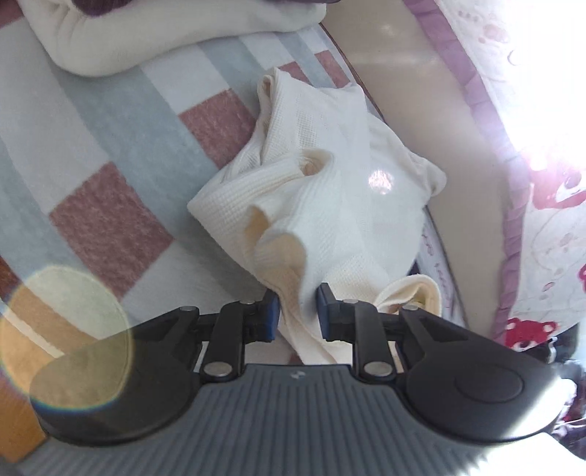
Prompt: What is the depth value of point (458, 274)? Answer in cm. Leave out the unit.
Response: 64.6

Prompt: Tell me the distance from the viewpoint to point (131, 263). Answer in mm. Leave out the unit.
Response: 145

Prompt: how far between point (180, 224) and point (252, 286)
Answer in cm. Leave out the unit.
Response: 7.3

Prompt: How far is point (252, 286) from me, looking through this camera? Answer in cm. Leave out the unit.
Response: 20.8

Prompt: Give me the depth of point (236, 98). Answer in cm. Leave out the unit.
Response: 22.8

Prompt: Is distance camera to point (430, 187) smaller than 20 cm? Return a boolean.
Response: false

